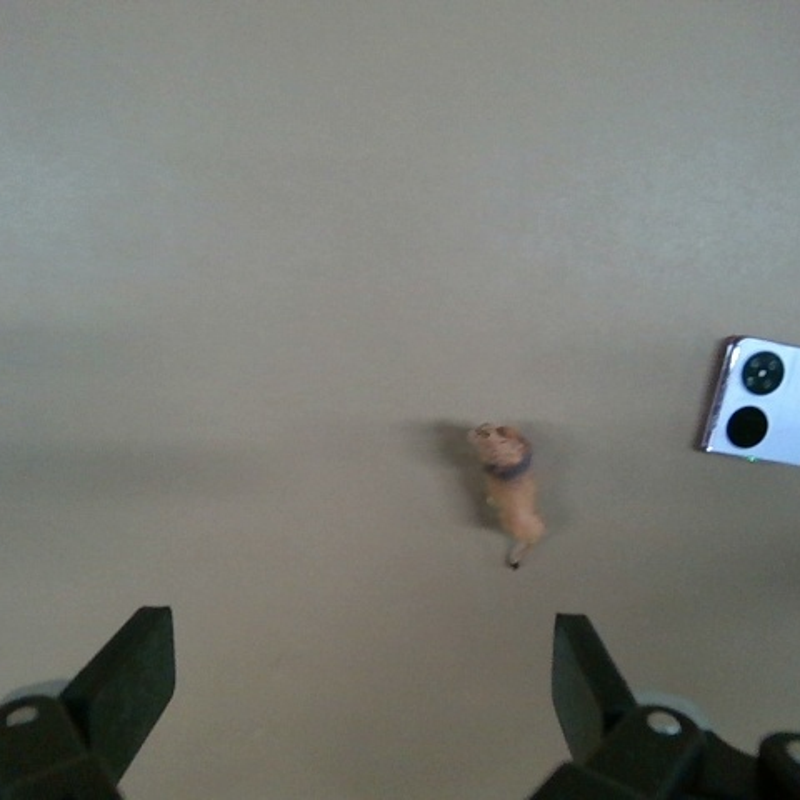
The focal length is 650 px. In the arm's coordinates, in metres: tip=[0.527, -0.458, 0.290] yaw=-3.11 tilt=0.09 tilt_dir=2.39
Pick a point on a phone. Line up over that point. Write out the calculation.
Phone: pixel (772, 384)
Going straight down, the gripper lands at: (364, 433)
Gap right in the image ≈ 0.286 m
Gap up in the image ≈ 0.029 m
Image right, in the arm's axes = (cos(yaw), sin(yaw)) = (cos(-3.11), sin(-3.11)) = (-1.000, -0.032)
Image up, in the arm's axes = (-sin(yaw), cos(yaw)) = (0.032, -1.000)
Move = gap right × image right + gap up × image up = 0.286 × (-1.000, -0.032) + 0.029 × (0.032, -1.000) = (-0.285, -0.038) m
Goal = tip + move = (0.527, -0.458) + (-0.285, -0.038) = (0.242, -0.496) m
Distance to move = √((-0.285)² + (-0.038)²) = 0.288 m
Lined up before the move (within 0.02 m)? 0.288 ≥ 0.02, so no
